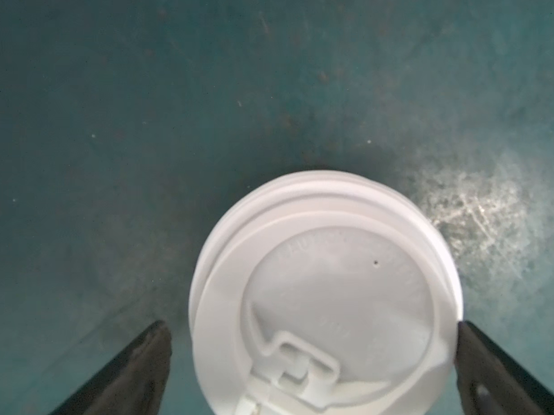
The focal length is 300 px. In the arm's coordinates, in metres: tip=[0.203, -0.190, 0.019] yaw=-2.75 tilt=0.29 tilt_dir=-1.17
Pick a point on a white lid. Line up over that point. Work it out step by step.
White lid: pixel (325, 297)
Going straight down, the gripper lands at: (311, 345)
Offset right in the picture ≈ 0.004 m
Offset up in the picture ≈ 0.019 m
Picture right, in the arm's axes = (cos(yaw), sin(yaw)) = (cos(-2.75), sin(-2.75)) = (-0.924, -0.382)
Picture up, in the arm's axes = (-sin(yaw), cos(yaw)) = (0.382, -0.924)
Move = offset right · picture right + offset up · picture up = 0.004 · (-0.924, -0.382) + 0.019 · (0.382, -0.924) = (0.004, -0.019) m
New position = tip + move = (0.203, -0.190) + (0.004, -0.019) = (0.207, -0.209) m
Distance to move = √(0.004² + (-0.019)²) = 0.019 m
Already lined up (within 0.02 m)? 0.019 < 0.02, so yes
